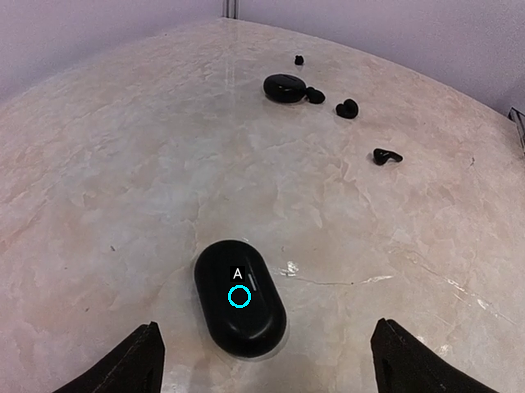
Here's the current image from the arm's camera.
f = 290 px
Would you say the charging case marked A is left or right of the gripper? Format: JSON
{"answer": "left"}
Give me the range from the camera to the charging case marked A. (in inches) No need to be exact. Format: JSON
{"answer_in": 5}
